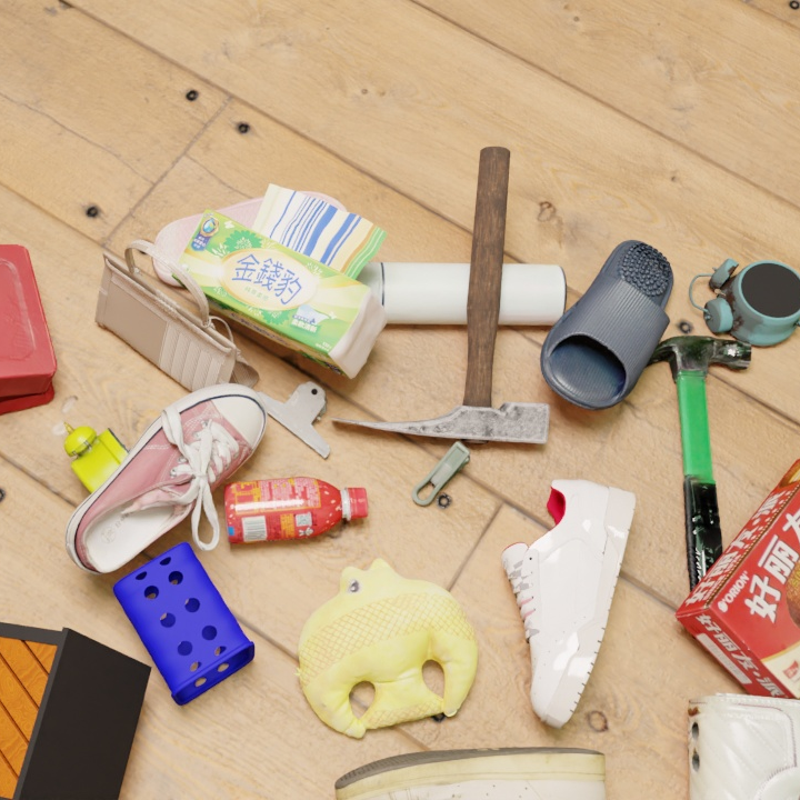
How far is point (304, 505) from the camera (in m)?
0.96
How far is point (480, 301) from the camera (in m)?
1.01
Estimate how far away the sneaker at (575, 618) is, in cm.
95.6
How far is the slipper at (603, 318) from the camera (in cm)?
103.8
